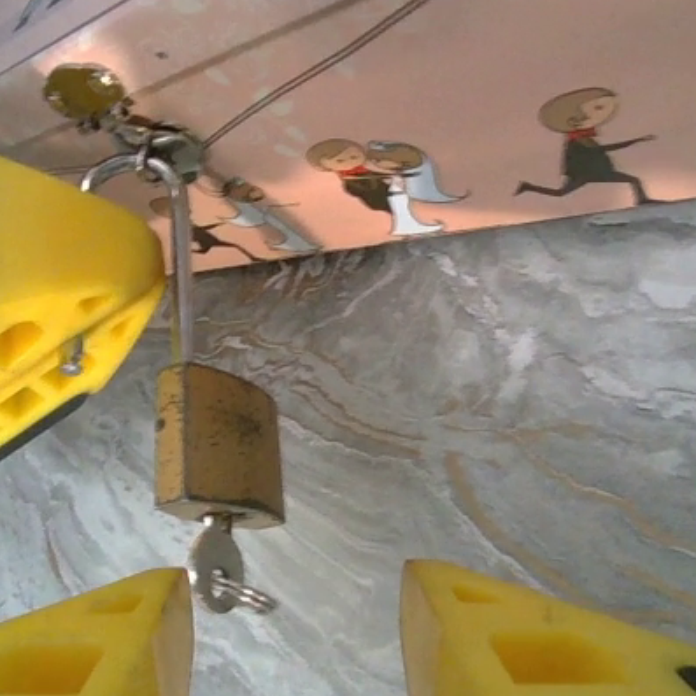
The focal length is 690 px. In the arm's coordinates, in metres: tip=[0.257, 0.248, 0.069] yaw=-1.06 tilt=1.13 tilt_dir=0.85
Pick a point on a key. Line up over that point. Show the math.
Key: at (214, 570)
Where the gripper would land: (460, 647)
Error right in the image ≈ -0.024 m
Error up in the image ≈ 0.009 m
Image right, in the arm's axes = (cos(yaw), sin(yaw)) = (cos(-1.06), sin(-1.06)) = (0.489, -0.872)
Image up, in the arm's axes = (-sin(yaw), cos(yaw)) = (0.872, 0.489)
Move = error right × image right + error up × image up = -0.024 × (0.489, -0.872) + 0.009 × (0.872, 0.489) = (-0.004, 0.025) m
New position = tip + move = (0.257, 0.248) + (-0.004, 0.025) = (0.253, 0.273) m
Distance to move = √((-0.004)² + 0.025²) = 0.025 m
Lined up to begin with (within 0.02 m)? 0.025 ≥ 0.02, so no
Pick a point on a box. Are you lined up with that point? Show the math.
Box: at (428, 58)
Where the gripper would land: (460, 647)
Error right in the image ≈ 0.036 m, after correcting for the viewing angle (in raw pixels, the point is left of the landing spot)
Error up in the image ≈ 0.078 m
Image right, in the arm's axes = (cos(yaw), sin(yaw)) = (cos(-1.06), sin(-1.06)) = (0.489, -0.872)
Image up, in the arm's axes = (-sin(yaw), cos(yaw)) = (0.872, 0.489)
Move = error right × image right + error up × image up = 0.036 × (0.489, -0.872) + 0.078 × (0.872, 0.489) = (0.086, 0.007) m
New position = tip + move = (0.257, 0.248) + (0.086, 0.007) = (0.343, 0.255) m
Distance to move = √(0.086² + 0.007²) = 0.086 m
Lined up (within 0.02 m)? 0.086 ≥ 0.02, so no
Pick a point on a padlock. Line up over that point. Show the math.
Padlock: at (220, 440)
Where the gripper would land: (460, 647)
Error right in the image ≈ -0.018 m
Error up in the image ≈ 0.029 m
Image right, in the arm's axes = (cos(yaw), sin(yaw)) = (cos(-1.06), sin(-1.06)) = (0.489, -0.872)
Image up, in the arm's axes = (-sin(yaw), cos(yaw)) = (0.872, 0.489)
Move = error right × image right + error up × image up = -0.018 × (0.489, -0.872) + 0.029 × (0.872, 0.489) = (0.016, 0.030) m
New position = tip + move = (0.257, 0.248) + (0.016, 0.030) = (0.273, 0.278) m
Distance to move = √(0.016² + 0.030²) = 0.034 m
Lined up to begin with (within 0.02 m)? 0.034 ≥ 0.02, so no
